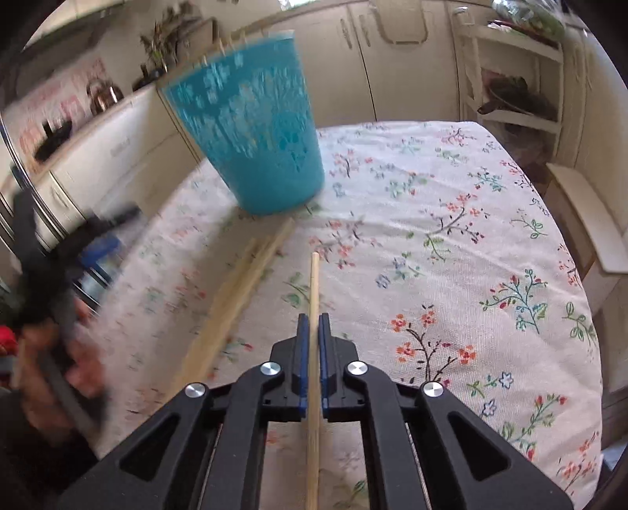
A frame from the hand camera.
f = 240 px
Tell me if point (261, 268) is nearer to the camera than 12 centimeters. No
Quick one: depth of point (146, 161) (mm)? 980 millimeters
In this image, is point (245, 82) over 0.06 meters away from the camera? Yes
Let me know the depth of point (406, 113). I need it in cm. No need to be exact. 80 centimeters
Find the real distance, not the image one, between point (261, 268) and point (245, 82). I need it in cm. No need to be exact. 14 centimeters
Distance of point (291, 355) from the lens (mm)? 87 millimeters
